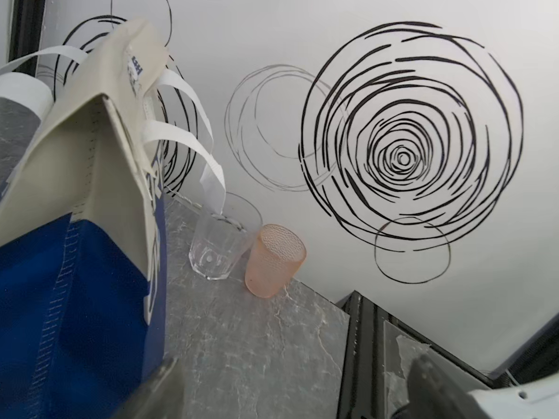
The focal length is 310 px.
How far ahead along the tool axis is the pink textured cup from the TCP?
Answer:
10.5 inches
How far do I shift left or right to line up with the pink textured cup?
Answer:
1.0 inches left
